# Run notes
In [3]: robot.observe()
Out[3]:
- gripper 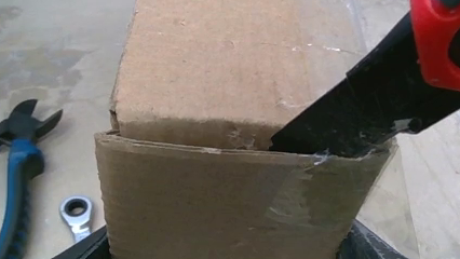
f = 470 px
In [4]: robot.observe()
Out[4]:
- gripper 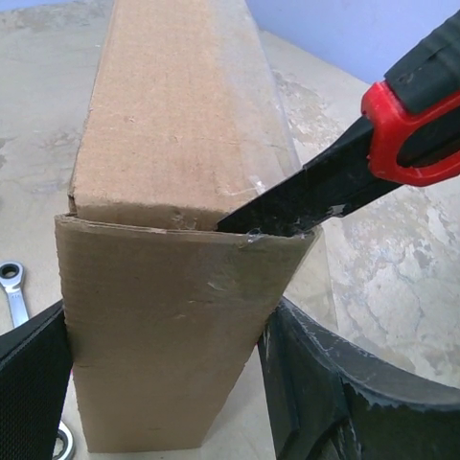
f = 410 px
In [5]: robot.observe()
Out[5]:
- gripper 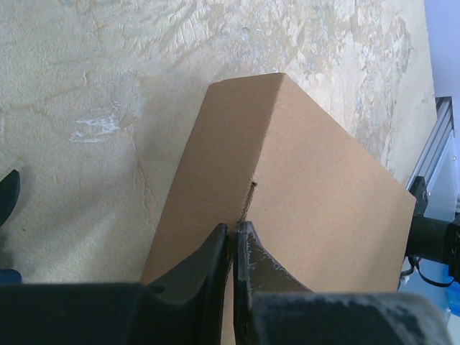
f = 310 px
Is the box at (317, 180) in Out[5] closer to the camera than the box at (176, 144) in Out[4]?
no
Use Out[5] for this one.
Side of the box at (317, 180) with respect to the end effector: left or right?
right
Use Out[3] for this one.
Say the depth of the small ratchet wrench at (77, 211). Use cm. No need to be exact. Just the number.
28
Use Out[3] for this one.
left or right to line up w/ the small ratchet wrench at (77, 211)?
left
